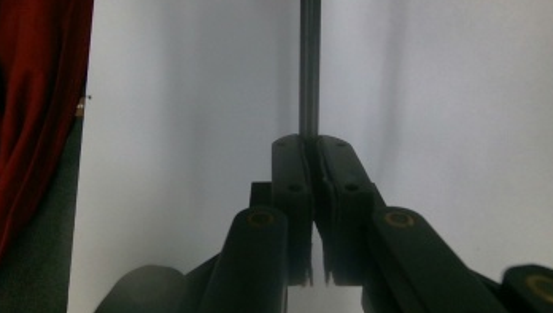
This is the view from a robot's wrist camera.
In camera coordinates, pixel (x=337, y=57) has a depth of 14.5 centimetres.
The distance from the camera to pixel (x=83, y=151) comes out to 16.4 centimetres.
Checking pixel (x=70, y=310) against pixel (x=344, y=262), the farther from the camera turns out to be pixel (x=70, y=310).
The distance from the camera to pixel (x=323, y=126) comes out to 14.8 centimetres.
Looking through the camera, pixel (x=391, y=16) is about 14.1 centimetres away.
The camera is separated from pixel (x=490, y=11) by 13.5 centimetres.
